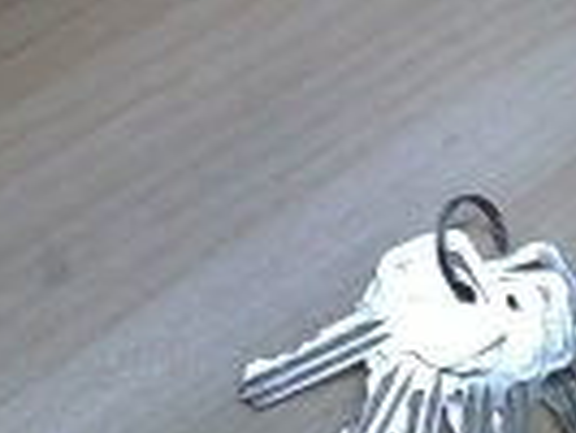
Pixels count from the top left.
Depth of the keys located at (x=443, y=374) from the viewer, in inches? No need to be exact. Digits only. 7
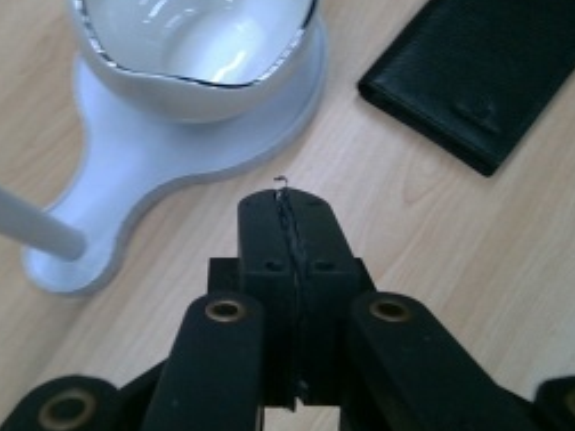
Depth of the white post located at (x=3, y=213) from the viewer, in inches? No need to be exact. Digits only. 8
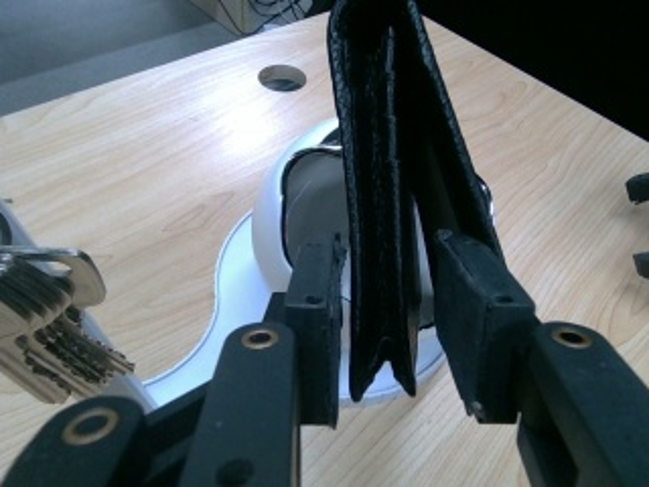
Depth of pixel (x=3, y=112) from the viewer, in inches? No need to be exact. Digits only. 48
